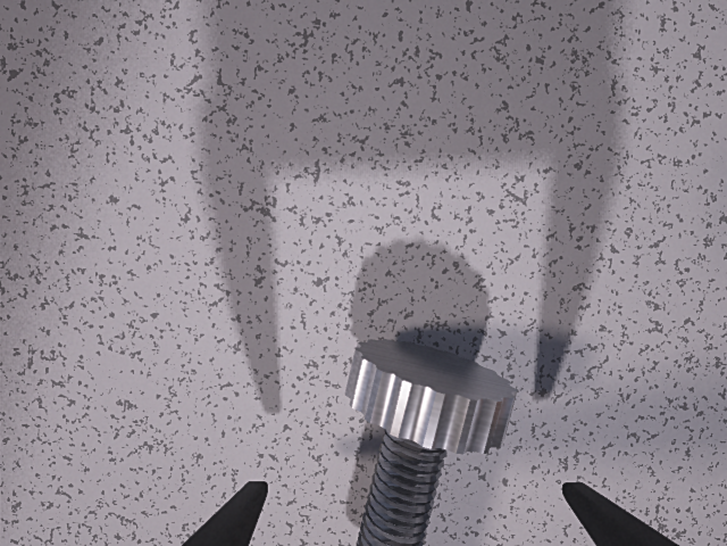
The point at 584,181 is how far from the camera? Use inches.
Looks like 4.4 in.

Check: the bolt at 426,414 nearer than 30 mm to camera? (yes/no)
no

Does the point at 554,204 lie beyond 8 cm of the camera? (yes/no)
yes

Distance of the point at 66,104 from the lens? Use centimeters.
I'd say 10.7 cm.

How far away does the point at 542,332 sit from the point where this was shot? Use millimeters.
Looks like 116 mm.

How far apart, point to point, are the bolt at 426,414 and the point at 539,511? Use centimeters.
Best guess: 7.3 cm.

